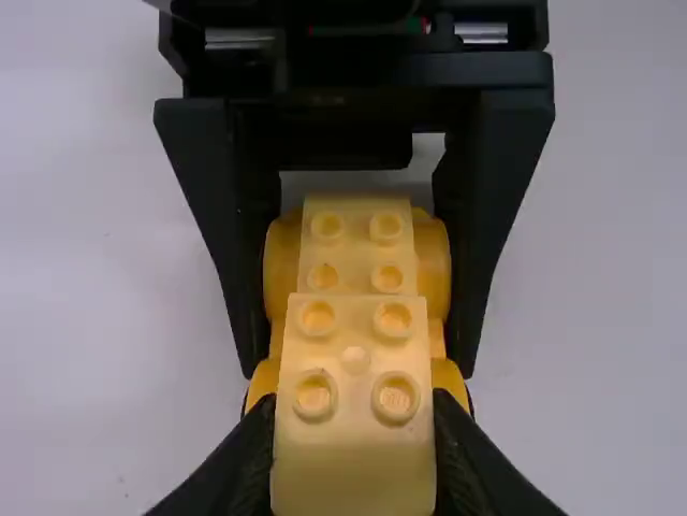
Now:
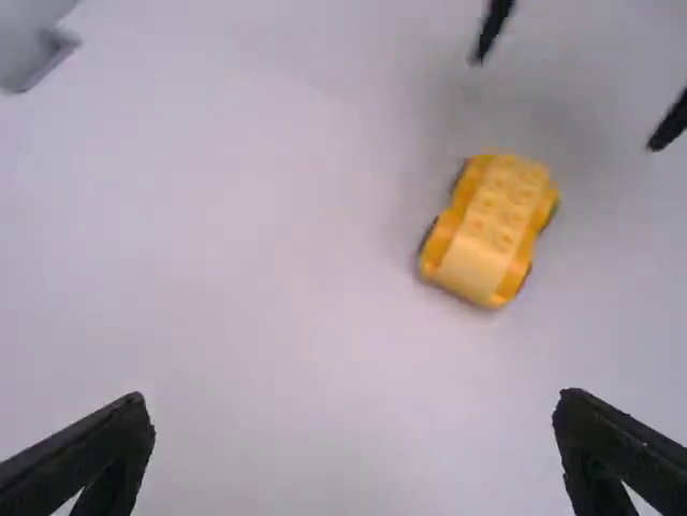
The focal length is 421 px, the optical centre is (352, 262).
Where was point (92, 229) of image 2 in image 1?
out of view
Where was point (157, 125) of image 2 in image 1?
out of view
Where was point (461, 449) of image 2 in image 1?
out of view
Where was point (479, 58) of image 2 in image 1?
moved
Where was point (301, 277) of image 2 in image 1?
out of view
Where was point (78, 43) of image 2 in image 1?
out of view
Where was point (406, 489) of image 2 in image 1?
out of view
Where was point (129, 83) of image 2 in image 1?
out of view
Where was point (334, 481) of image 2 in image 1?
out of view
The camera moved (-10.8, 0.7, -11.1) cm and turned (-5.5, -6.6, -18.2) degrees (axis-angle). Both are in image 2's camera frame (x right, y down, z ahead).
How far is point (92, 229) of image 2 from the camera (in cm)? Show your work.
Same point in image 1: out of view, so can't triangulate
Depth by eye: about 25.8 cm
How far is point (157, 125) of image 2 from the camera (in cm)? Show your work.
Same point in image 1: out of view, so can't triangulate
Depth by eye: about 29.3 cm
